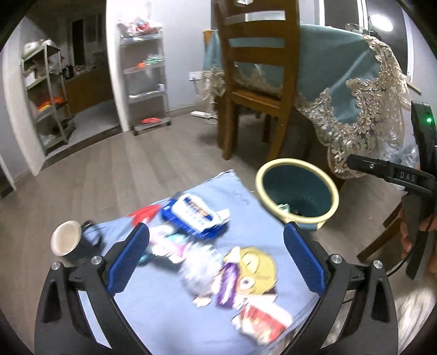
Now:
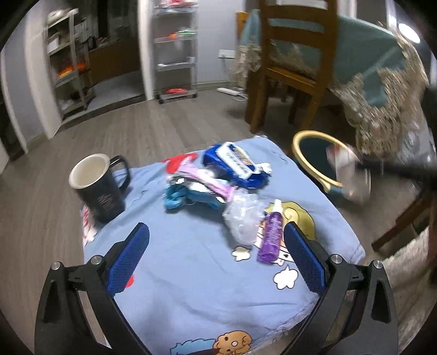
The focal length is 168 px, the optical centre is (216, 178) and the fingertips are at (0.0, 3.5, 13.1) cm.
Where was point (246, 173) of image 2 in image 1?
[202, 226]
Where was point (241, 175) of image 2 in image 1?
[196, 230]
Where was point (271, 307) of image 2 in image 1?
[230, 344]
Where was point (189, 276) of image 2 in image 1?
[158, 320]
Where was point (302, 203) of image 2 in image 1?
[262, 247]
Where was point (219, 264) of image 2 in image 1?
[181, 310]
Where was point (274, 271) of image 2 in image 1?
[231, 315]
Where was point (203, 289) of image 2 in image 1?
[170, 331]
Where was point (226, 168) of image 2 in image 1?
[181, 225]
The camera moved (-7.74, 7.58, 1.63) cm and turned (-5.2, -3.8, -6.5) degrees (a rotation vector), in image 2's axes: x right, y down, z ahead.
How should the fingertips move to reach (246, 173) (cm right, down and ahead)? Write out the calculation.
In image 1: (202, 226)
Lens distortion: small
With the camera's turn undone = (202, 226) rotated by (5.2, 3.8, 6.5) degrees = (209, 209)
Shift in x = 209 - 246 = -37 px
Pixels from centre = 209 - 216 = -7 px
Depth = (focal length * move right - pixels from centre * move ahead) / shift = (168 * (-7.74) - (-7) * 1.63) / (-37) = (-1300.32 - (-11.41)) / (-37) = -1288.91 / (-37) = 34.8 cm
Right of the camera = (x - centre x) * depth / focal length = (246 - 216) * 34.8 / 168 = 6.2 cm
Down from the camera = (y - centre y) * depth / focal length = (173 - 178) * 34.8 / 168 = -1.0 cm
From the fingertips = (right, down, depth) - fingertips = (6.2, -1.0, 34.8) - (0.0, 3.5, 13.1) = (6.2, -4.5, 21.7) cm
Between the fingers? no
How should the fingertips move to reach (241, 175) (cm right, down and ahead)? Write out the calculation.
In image 1: (196, 230)
Lens distortion: small
With the camera's turn undone = (196, 230) rotated by (5.2, 3.8, 6.5) degrees = (203, 212)
Shift in x = 203 - 241 = -38 px
Pixels from centre = 203 - 216 = -13 px
Depth = (focal length * move right - pixels from centre * move ahead) / shift = (168 * (-7.74) - (-13) * 1.63) / (-38) = (-1300.32 - (-21.19)) / (-38) = -1279.13 / (-38) = 33.7 cm
Right of the camera = (x - centre x) * depth / focal length = (241 - 216) * 33.7 / 168 = 5.0 cm
Down from the camera = (y - centre y) * depth / focal length = (175 - 178) * 33.7 / 168 = -0.6 cm
From the fingertips = (right, down, depth) - fingertips = (5.0, -0.6, 33.7) - (0.0, 3.5, 13.1) = (5.0, -4.1, 20.6) cm
Between the fingers? no
